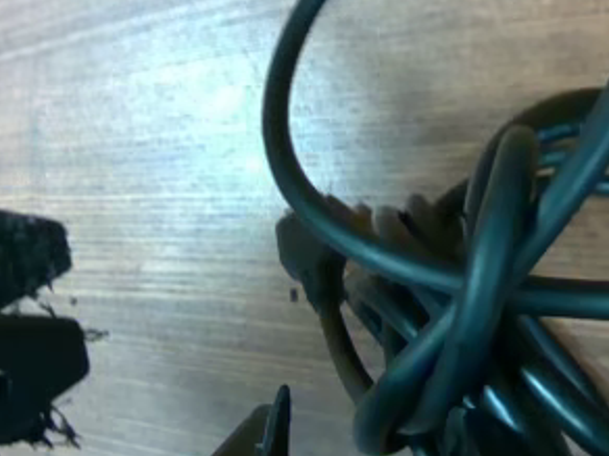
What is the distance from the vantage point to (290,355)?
0.226m

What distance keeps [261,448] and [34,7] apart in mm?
279

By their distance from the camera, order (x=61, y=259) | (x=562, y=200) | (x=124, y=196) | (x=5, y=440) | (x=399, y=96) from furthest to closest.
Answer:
(x=124, y=196) > (x=399, y=96) > (x=61, y=259) > (x=5, y=440) > (x=562, y=200)

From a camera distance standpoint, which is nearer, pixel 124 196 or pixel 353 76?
pixel 353 76

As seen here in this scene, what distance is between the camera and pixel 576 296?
0.293 ft

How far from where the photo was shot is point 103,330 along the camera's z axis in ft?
0.899

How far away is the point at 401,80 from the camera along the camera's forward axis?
8.13 inches

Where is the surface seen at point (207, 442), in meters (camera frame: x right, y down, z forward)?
(-0.033, 0.075, 0.245)

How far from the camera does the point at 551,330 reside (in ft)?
0.593

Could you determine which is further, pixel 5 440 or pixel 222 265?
pixel 222 265

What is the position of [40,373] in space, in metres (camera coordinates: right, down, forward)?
(-0.052, 0.029, 0.143)

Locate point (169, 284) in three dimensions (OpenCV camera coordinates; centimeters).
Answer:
(-4.8, 2.0, 25.6)

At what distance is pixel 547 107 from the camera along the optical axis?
17.3cm

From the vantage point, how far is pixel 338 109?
218 millimetres

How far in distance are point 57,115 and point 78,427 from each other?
0.419 feet

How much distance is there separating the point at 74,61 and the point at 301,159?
12.3 centimetres

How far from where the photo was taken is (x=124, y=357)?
0.268m

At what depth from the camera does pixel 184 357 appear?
9.88 inches

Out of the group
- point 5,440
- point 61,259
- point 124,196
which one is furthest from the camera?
point 124,196

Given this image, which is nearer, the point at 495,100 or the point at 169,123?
the point at 495,100

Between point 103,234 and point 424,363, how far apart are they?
0.210 metres

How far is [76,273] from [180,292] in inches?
2.22

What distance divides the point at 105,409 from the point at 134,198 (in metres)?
0.082
